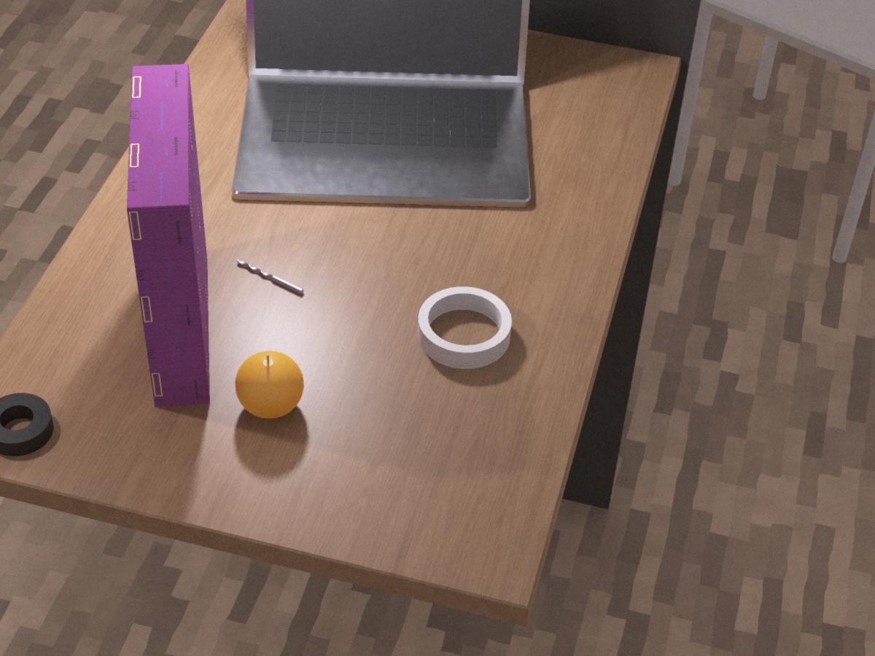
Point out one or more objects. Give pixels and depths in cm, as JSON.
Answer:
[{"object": "box", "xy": [168, 234], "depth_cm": 137.0}]

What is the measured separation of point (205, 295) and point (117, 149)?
1761 millimetres

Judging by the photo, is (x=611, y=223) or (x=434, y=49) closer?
(x=611, y=223)

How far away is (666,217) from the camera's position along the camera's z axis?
3.162 m

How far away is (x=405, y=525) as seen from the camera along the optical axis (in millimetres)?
1435

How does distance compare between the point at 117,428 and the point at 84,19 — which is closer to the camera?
the point at 117,428

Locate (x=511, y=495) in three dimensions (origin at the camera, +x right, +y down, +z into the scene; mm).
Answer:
(70, 158, 1464)

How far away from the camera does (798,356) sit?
2896 millimetres

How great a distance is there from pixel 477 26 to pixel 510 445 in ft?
1.954

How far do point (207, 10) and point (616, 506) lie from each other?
1672mm

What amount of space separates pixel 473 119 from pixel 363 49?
0.163 metres

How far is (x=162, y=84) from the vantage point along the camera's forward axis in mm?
1470

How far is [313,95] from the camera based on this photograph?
1871 mm

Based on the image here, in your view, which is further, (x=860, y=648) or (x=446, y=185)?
(x=860, y=648)

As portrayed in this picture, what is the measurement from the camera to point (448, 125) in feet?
6.038

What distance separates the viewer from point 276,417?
4.936ft

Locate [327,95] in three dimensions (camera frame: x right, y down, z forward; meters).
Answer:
(-0.133, -0.280, 1.871)

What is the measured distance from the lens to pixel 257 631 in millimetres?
2430
